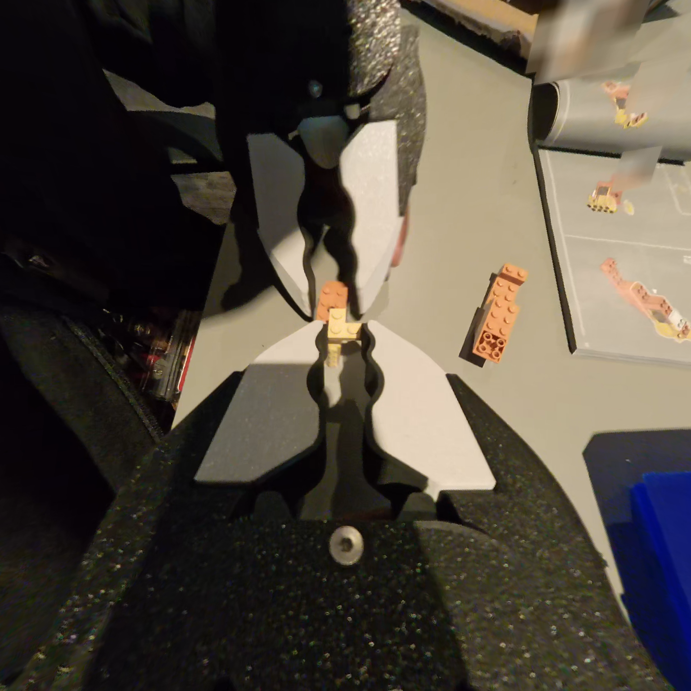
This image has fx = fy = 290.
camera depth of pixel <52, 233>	13 cm.
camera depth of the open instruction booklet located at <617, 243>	22 cm.
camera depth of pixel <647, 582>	14 cm.
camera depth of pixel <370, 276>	16 cm.
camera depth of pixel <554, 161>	24 cm.
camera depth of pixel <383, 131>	13 cm.
